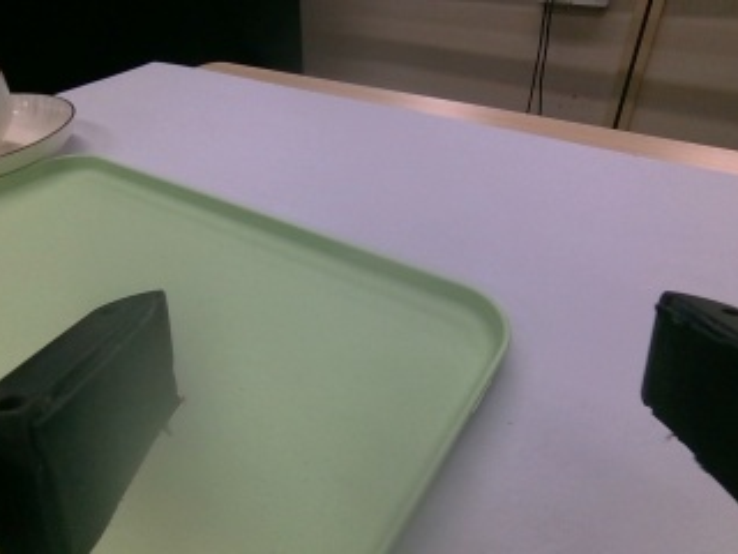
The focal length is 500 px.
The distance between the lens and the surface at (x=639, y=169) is 37cm.
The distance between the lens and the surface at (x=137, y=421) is 8cm.
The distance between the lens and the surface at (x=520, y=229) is 31cm.
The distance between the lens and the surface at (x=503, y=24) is 137cm.
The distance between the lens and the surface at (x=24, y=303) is 26cm.
